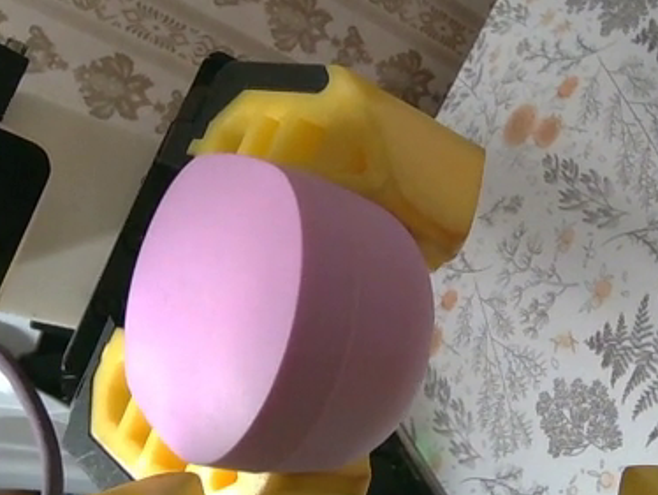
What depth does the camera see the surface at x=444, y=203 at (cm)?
10 centimeters

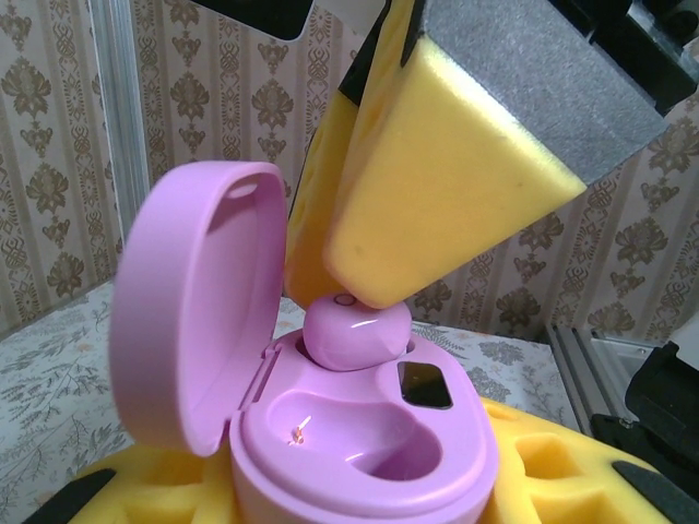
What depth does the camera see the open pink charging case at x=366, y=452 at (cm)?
6 centimeters

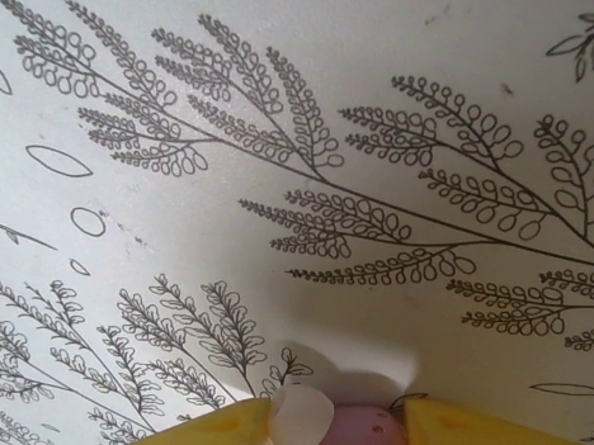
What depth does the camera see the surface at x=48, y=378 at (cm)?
12 centimeters

